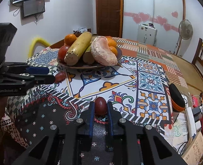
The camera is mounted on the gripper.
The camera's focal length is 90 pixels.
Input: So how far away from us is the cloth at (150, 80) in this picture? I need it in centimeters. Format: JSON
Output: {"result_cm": 18.1}
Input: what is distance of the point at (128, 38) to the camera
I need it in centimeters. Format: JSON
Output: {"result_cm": 181.3}
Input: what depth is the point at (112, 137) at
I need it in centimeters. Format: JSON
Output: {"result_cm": 6.2}
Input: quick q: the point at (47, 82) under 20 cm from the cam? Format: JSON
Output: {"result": true}
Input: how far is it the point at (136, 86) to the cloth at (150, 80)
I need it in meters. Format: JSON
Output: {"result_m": 0.048}
